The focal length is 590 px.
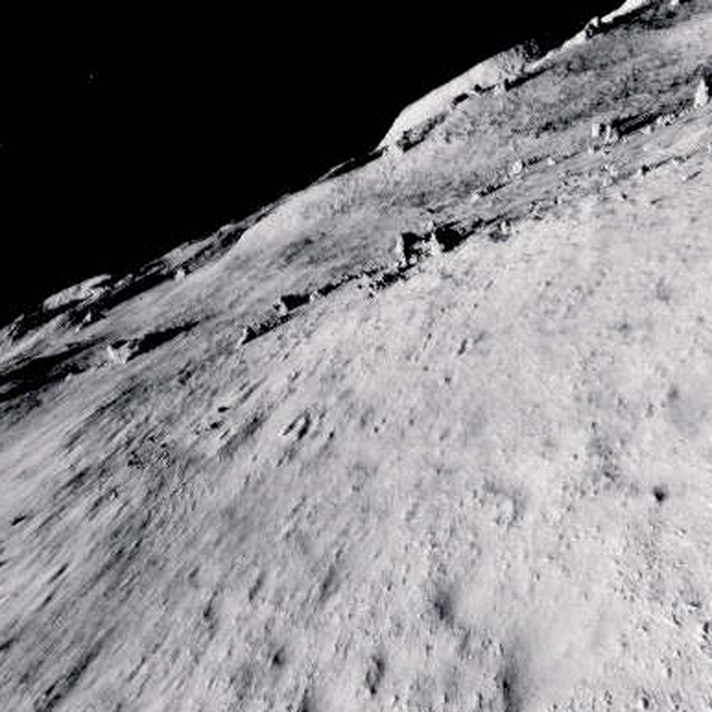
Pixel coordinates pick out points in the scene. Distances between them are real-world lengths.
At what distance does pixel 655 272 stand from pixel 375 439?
686 cm

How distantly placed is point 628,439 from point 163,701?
8217 mm

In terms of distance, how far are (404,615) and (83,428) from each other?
40936 millimetres

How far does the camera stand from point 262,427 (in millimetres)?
19784

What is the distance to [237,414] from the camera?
77.0 ft

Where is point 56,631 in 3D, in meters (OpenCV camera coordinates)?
(-7.00, 6.50, 13.71)

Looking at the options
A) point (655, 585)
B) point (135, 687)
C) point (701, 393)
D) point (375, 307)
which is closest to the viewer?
point (655, 585)

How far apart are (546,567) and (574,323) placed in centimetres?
653

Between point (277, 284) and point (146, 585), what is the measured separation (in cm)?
5647

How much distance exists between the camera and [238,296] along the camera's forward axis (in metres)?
76.9

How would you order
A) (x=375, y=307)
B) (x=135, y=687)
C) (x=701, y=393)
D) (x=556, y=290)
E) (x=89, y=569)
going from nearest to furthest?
1. (x=701, y=393)
2. (x=135, y=687)
3. (x=556, y=290)
4. (x=89, y=569)
5. (x=375, y=307)

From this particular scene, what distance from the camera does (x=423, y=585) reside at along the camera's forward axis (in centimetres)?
809

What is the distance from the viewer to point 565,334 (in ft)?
39.6

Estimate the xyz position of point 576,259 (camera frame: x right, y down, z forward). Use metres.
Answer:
(5.83, -2.50, 15.53)

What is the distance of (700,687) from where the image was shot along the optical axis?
4771 millimetres

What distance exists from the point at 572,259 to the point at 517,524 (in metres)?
9.80

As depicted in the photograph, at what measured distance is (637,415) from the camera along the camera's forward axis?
833 centimetres

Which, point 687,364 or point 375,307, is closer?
point 687,364

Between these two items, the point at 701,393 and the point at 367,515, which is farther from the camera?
the point at 367,515

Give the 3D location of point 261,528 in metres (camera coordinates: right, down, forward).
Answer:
(-2.06, 3.82, 12.81)

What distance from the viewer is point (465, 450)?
1063 centimetres

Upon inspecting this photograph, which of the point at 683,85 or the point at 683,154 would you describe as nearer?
the point at 683,154

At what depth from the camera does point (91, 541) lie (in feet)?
60.7
